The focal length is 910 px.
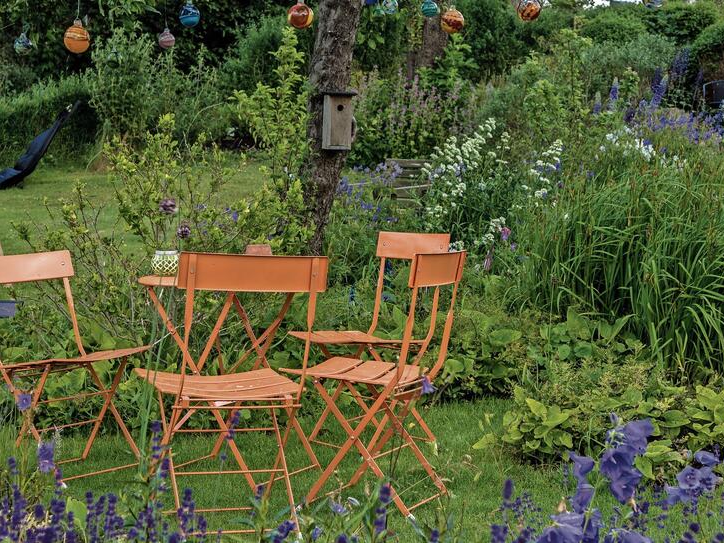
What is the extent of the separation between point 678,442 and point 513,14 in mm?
18538

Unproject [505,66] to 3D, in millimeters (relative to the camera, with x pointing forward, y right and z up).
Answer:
(20531, 3214, 4596)

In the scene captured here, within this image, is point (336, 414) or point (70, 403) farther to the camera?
point (70, 403)

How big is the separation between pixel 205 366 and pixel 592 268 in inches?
83.8

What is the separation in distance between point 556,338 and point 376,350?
92 cm

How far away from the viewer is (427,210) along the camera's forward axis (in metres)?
6.48

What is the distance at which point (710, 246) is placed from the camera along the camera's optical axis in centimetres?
462

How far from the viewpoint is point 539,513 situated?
9.51ft

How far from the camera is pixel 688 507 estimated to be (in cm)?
199

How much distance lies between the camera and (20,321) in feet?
16.0

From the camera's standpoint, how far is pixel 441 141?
9.84 m

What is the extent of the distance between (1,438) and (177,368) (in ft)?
5.33

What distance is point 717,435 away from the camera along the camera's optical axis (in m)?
3.68

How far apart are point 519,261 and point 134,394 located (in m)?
2.55

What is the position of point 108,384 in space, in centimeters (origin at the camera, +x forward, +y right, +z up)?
(449, -126, -56)

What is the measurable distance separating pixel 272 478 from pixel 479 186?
3.93m

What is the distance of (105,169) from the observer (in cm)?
1214

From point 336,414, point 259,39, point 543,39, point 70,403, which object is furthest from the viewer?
point 543,39

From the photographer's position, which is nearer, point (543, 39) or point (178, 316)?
point (178, 316)

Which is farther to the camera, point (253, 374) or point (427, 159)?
point (427, 159)

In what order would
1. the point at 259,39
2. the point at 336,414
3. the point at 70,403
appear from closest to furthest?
the point at 336,414
the point at 70,403
the point at 259,39

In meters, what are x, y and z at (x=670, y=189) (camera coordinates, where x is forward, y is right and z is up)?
(5.23, 1.75, 0.47)

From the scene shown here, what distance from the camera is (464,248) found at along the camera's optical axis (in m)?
6.33
